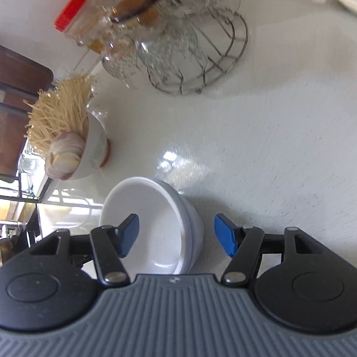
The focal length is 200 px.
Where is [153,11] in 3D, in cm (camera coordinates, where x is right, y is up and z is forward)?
(-2.2, 14.6, 13.1)

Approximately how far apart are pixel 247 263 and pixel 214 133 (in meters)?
0.172

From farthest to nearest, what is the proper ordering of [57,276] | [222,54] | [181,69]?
[181,69] > [222,54] > [57,276]

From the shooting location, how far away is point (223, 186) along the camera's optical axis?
202 mm

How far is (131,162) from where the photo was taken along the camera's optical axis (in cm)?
28.4

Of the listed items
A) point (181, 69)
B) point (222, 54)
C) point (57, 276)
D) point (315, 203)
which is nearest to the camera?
point (57, 276)

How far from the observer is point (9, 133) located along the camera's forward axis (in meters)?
0.355

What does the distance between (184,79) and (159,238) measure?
7.73 inches

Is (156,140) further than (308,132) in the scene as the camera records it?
Yes

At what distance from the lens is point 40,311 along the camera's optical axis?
3.5cm

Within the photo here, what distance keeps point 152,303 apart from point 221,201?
0.164 metres

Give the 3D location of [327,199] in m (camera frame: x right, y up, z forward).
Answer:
(0.131, -0.020, 0.142)

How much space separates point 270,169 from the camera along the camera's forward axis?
17.7 cm

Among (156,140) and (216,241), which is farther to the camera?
(156,140)

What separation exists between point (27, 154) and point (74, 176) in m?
0.303

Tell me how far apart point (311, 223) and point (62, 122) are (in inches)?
12.89

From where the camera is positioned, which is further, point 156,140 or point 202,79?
point 156,140

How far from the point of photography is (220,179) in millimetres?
205

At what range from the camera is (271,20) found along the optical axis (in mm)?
183

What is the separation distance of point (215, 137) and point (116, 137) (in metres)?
0.174

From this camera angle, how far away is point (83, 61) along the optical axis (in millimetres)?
380

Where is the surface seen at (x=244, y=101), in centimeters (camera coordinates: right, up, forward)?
(7.2, 8.3, 19.9)

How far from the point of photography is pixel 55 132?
0.262 meters
